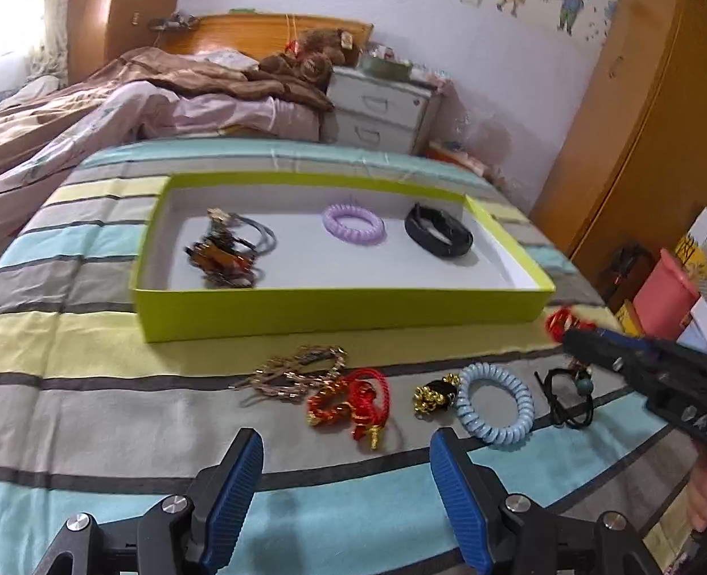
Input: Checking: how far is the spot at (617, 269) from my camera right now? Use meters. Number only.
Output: 0.843
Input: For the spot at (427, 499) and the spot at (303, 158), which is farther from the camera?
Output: spot at (303, 158)
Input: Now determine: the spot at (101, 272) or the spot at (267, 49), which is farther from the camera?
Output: spot at (267, 49)
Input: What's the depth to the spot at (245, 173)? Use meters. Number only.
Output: 0.269
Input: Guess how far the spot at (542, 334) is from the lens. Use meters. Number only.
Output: 0.248
